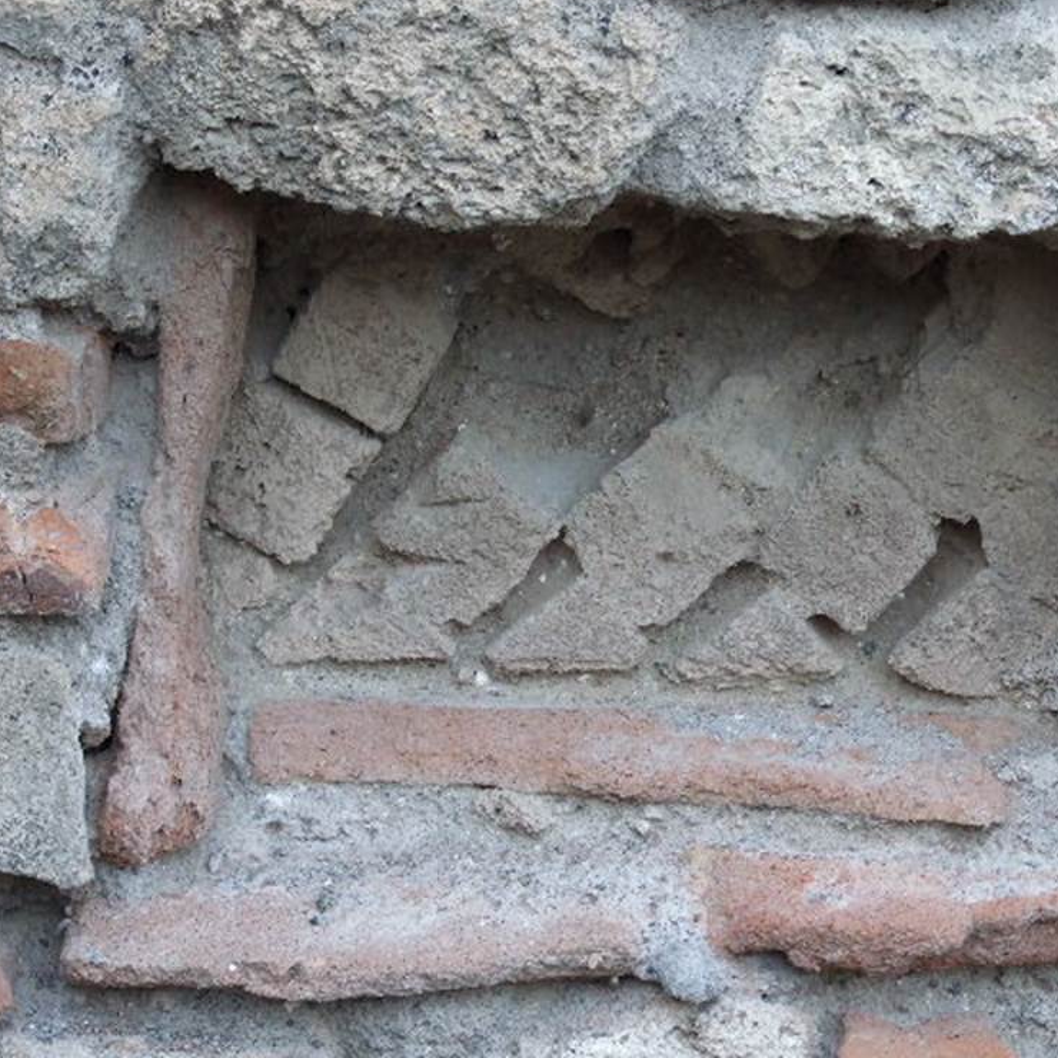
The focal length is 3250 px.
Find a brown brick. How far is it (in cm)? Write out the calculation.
Location: (604, 761)
Edges: (252, 732), (1001, 791)
Apparent size = sqrt((1001 - 252)^2 + (791 - 732)^2) = 751 px
Physical size ≈ 36.7 cm
Distance = focal length * physical size / apparent size = 3250 * 36.7 / 751 = 158.8 cm
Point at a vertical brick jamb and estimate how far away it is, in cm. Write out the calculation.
Location: (169, 526)
Edges: (146, 861), (216, 188)
Apparent size = sqrt((216 - 146)^2 + (861 - 188)^2) = 677 px
Physical size ≈ 31.9 cm
Distance = focal length * physical size / apparent size = 3250 * 31.9 / 677 = 153.1 cm
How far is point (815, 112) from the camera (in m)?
1.44
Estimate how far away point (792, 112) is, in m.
1.44
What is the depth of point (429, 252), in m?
1.57
